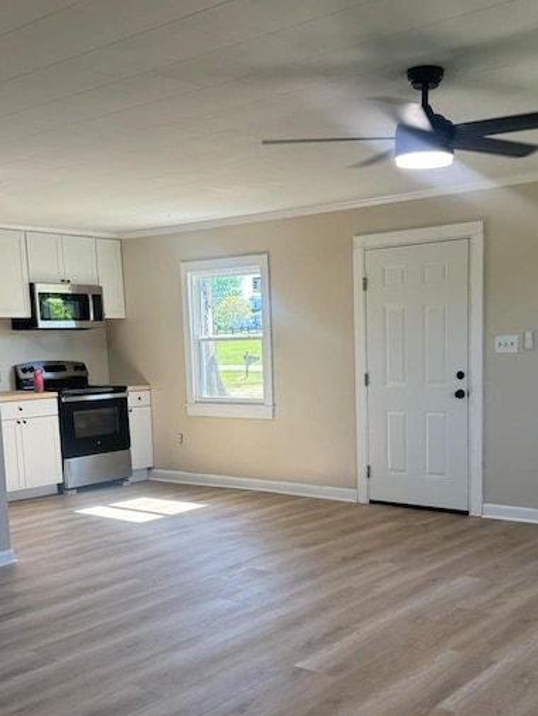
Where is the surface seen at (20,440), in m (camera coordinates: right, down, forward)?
(-2.15, 0.73, 7.12)

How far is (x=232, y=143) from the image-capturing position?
4.56 meters

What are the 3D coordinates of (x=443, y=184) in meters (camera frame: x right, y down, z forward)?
(1.25, -1.22, 5.86)

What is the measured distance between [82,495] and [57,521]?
1082 millimetres

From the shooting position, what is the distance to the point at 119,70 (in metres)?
3.35

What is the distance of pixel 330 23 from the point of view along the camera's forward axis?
2.90m

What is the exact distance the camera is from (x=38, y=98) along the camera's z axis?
370 centimetres

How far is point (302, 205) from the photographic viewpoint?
22.0 feet

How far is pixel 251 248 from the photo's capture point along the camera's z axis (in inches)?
284

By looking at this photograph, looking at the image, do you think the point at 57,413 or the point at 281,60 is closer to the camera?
the point at 281,60

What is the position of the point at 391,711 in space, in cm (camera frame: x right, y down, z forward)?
(45, 129, 280)

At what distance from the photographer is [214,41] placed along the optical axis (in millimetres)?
3061

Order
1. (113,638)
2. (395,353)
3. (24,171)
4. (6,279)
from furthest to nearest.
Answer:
1. (6,279)
2. (395,353)
3. (24,171)
4. (113,638)

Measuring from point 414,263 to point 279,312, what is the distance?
139 centimetres

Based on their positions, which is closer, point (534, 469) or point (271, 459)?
point (534, 469)

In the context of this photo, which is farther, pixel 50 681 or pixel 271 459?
pixel 271 459

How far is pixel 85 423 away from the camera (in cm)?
756

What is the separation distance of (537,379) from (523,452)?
522 millimetres

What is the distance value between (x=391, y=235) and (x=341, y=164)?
4.35 ft

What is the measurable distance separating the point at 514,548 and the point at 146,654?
2.53 meters

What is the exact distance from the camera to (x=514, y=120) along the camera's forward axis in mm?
3211

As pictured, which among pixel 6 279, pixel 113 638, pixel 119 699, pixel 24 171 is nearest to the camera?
pixel 119 699

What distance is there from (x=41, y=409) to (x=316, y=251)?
2801 millimetres
